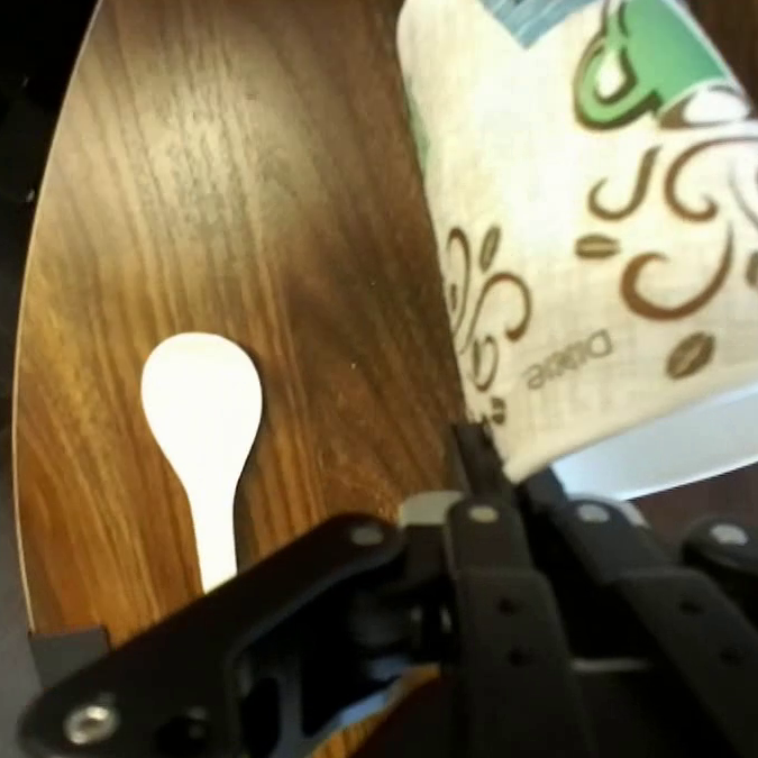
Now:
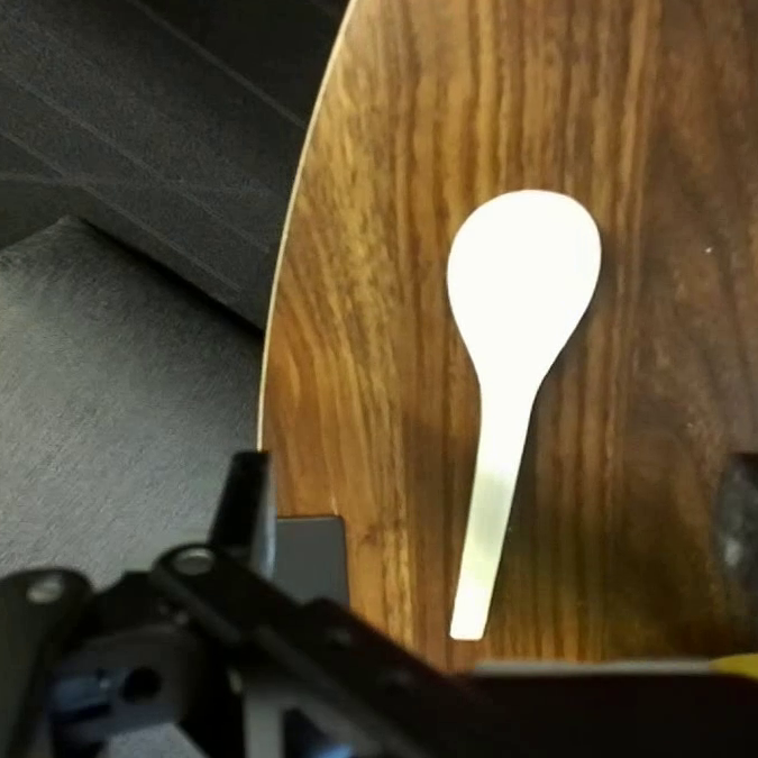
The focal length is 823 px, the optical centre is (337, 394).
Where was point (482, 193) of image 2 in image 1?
[165, 341]
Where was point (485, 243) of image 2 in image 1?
[163, 375]
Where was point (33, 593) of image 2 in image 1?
on the gripper
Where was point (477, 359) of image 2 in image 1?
[181, 472]
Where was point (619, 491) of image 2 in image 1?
hidden
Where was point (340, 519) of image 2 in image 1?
[104, 628]
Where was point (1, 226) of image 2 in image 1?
out of view
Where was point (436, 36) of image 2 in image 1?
[105, 230]
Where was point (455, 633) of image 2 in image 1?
hidden
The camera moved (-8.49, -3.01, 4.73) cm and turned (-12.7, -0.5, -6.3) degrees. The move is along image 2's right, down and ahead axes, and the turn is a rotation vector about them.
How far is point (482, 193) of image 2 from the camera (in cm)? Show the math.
Same point in image 1: (165, 341)
Lens distortion: small
Corrected for the turn = (165, 341) rotated by (12.7, 0.5, 6.3) degrees = (183, 133)
Disparity in x = 183 - 482 = -299 px
Pixels from centre = 183 - 337 = -154 px
Depth = (focal length * move right - pixels from centre * move ahead) / disparity = (823 * (-8.49) - (-154) * 4.73) / (-299) = (-6987.27 - (-728.42)) / (-299) = -6258.85 / (-299) = 20.9 cm
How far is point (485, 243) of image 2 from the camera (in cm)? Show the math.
Same point in image 1: (163, 375)
Lens distortion: small
Corrected for the turn = (163, 375) rotated by (12.7, 0.5, 6.3) degrees = (178, 170)
Disparity in x = 178 - 485 = -307 px
Pixels from centre = 178 - 337 = -159 px
Depth = (focal length * move right - pixels from centre * move ahead) / disparity = (823 * (-8.49) - (-159) * 4.73) / (-307) = (-6987.27 - (-752.07)) / (-307) = -6235.2 / (-307) = 20.3 cm
